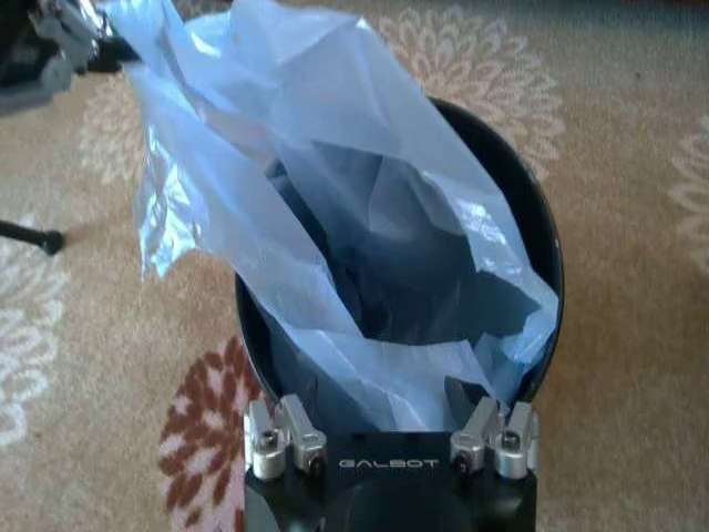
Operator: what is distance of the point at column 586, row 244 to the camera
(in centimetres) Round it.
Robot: approximately 51 cm
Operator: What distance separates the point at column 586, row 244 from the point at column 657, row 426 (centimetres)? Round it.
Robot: approximately 19 cm
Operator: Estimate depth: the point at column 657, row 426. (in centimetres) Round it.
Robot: approximately 41 cm
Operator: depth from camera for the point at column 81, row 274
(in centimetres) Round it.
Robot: approximately 58 cm
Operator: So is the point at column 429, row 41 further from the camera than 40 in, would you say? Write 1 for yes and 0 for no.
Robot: 0
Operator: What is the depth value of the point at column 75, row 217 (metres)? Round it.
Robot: approximately 0.63 m
